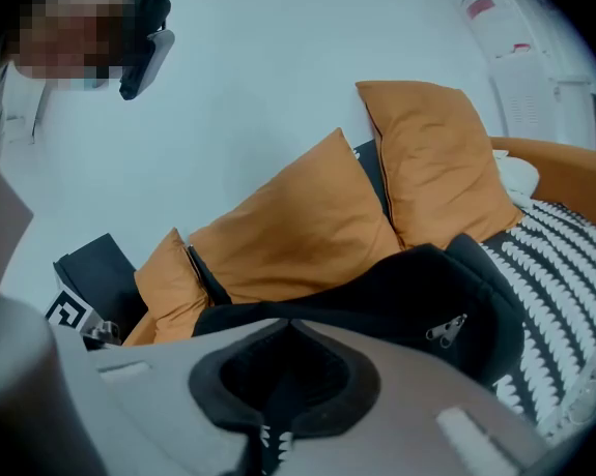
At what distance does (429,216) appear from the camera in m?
0.301

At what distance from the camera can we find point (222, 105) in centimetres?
38.7

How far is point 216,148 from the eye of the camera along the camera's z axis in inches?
17.54

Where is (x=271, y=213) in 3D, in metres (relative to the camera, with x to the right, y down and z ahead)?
(-0.058, -0.053, 0.330)

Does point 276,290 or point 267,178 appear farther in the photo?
point 267,178

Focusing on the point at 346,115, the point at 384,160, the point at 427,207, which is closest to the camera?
the point at 427,207

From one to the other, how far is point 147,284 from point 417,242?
95.1 cm

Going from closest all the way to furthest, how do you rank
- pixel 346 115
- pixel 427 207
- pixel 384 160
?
1. pixel 427 207
2. pixel 384 160
3. pixel 346 115

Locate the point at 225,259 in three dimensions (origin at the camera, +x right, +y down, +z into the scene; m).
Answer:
(-0.187, 0.055, 0.376)

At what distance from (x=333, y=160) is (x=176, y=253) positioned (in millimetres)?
597

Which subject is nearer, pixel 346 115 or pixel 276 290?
pixel 276 290

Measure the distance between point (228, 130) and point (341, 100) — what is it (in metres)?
0.370

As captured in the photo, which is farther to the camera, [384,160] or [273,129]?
[273,129]

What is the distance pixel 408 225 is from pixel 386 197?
9.9 centimetres

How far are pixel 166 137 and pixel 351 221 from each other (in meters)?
0.692

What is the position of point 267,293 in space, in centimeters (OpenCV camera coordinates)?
(-7.1, 13.3, 35.7)

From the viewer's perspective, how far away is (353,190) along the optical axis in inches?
12.96

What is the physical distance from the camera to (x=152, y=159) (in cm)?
43.7

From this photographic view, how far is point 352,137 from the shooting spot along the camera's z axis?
0.439 metres

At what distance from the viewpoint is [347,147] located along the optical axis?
338mm

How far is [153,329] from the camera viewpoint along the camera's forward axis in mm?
440

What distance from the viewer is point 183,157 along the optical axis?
1.470 ft

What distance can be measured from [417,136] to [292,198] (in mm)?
347
